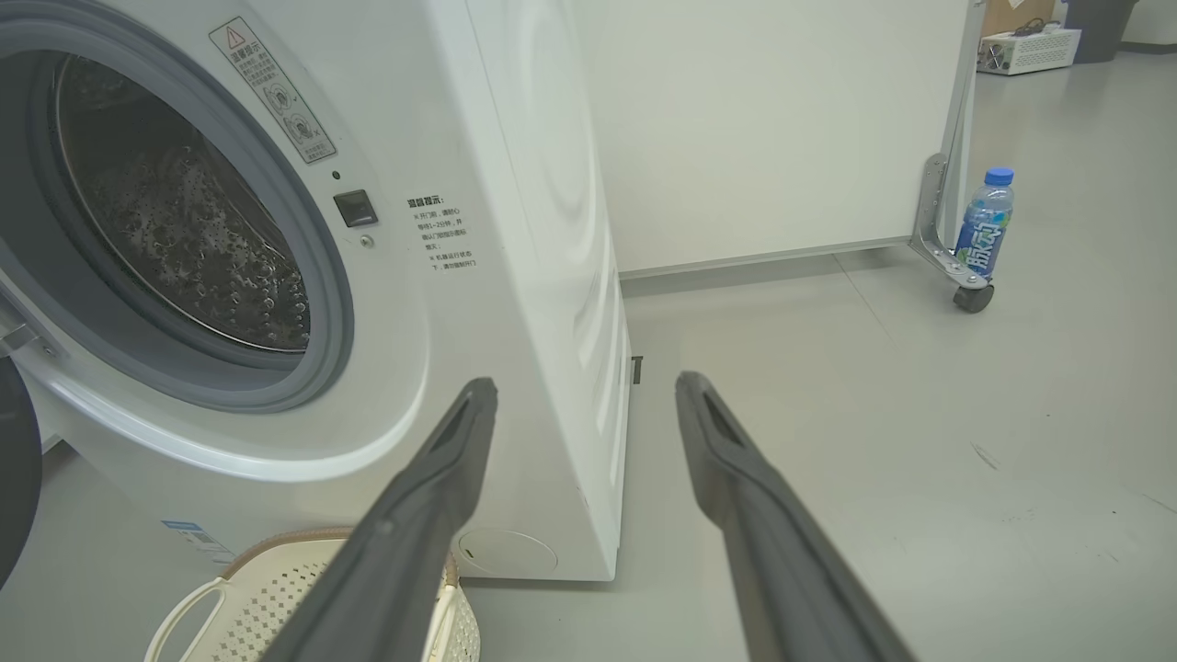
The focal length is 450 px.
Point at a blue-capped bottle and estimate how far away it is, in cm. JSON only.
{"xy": [990, 208], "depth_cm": 68.9}
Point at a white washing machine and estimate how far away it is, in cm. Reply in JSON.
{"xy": [308, 245], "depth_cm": 30.3}
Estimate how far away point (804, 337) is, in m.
0.775
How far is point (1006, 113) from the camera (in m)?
1.365
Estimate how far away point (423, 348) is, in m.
0.324
